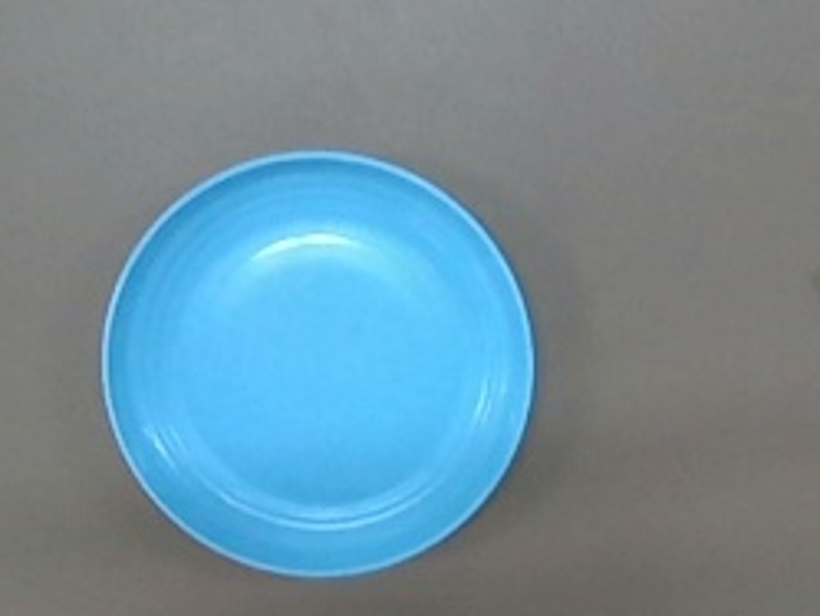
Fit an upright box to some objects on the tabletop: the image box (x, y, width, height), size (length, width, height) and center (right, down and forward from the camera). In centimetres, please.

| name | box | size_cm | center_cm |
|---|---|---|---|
| blue plate | [102, 152, 431, 424] | [19.2, 19.2, 1.9] | [-4.3, 2.7, 59.9] |

